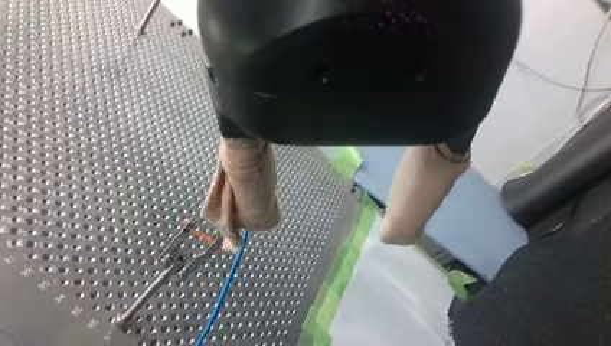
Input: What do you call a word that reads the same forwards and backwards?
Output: It is called a palindrome, like "level".
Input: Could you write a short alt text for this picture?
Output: A black robot gripper with beige cloth-covered fingers hovers over a grey metal board full of holes, with a blue cable below.
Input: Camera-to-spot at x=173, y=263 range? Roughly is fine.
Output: Approx. 16 in
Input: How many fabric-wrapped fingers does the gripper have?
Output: The gripper has two fabric-wrapped fingers.
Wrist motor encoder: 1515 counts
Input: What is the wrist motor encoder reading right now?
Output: The wrist motor encoder reads 1515 counts.
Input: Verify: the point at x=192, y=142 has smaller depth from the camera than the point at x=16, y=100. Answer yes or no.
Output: No
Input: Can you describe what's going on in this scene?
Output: A black gripper with two beige, cloth-covered fingers reaches over a grey metal surface full of evenly spaced holes. A blue cable and some metal parts are near the left finger, and green tape runs along the edge of the surface. White and pale blue surfaces and some dark shapes fill the right side.
